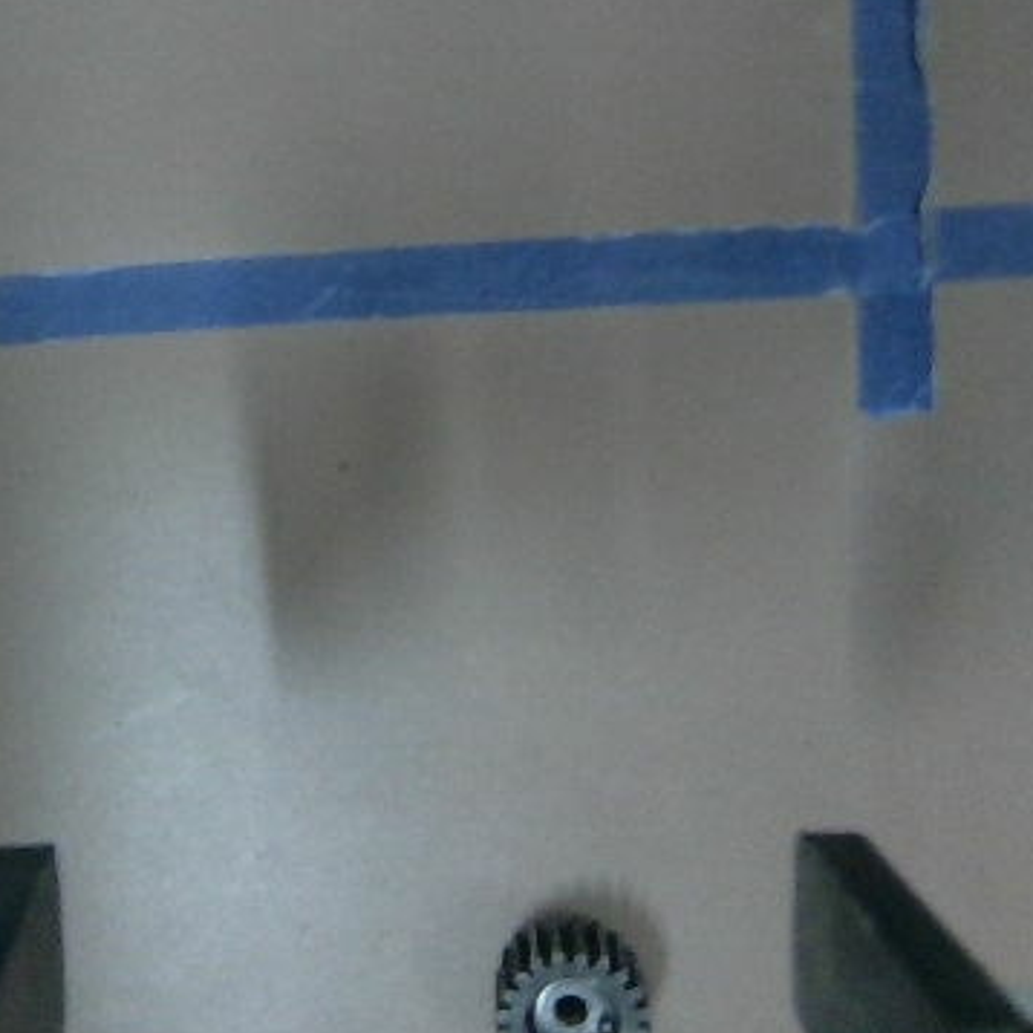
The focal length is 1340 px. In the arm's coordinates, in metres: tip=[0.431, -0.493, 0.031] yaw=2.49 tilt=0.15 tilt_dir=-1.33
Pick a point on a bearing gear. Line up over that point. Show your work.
Bearing gear: at (575, 1025)
Going straight down, the gripper lands at: (432, 783)
Error right in the image ~ 0.020 m
Error up in the image ~ -0.035 m
Image right, in the arm's axes = (cos(yaw), sin(yaw)) = (cos(2.49), sin(2.49)) = (-0.795, 0.606)
Image up, in the arm's axes = (-sin(yaw), cos(yaw)) = (-0.606, -0.795)
Move = error right * image right + error up * image up = 0.020 * (-0.795, 0.606) + (-0.035) * (-0.606, -0.795) = (0.005, 0.040) m
New position = tip + move = (0.431, -0.493) + (0.005, 0.040) = (0.436, -0.453) m
Distance to move = sqrt(0.005**2 + 0.040**2) = 0.040 m
Lined up to begin with (within 0.02 m)? 0.040 >= 0.02, so no
